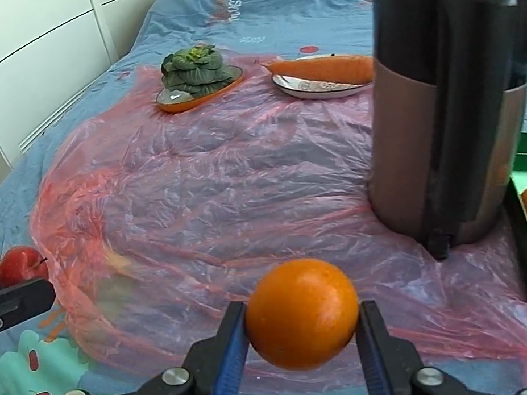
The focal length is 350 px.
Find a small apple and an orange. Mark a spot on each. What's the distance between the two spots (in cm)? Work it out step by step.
Small apple: pixel (22, 262), depth ≈ 13.8 cm
Orange: pixel (303, 306), depth ≈ 10.2 cm
Offset across the image ≈ 14.6 cm
Depth offset = 13.8 − 10.2 = 3.6 cm
Straight-line distance = √(offset across the image² + depth offset²) = √(14.6² + 3.6²) = 15.0 cm
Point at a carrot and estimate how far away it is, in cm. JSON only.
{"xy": [341, 70], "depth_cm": 52.4}
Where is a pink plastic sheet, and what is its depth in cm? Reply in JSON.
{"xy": [161, 216], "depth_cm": 38.2}
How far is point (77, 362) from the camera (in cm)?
26.0
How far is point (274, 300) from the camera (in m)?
0.104
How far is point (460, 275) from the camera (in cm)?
26.9
